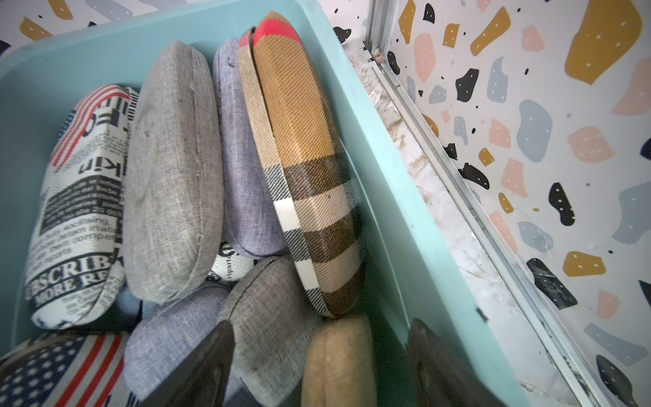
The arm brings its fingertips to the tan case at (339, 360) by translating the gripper 1cm to the right, 2cm down and 0cm forward.
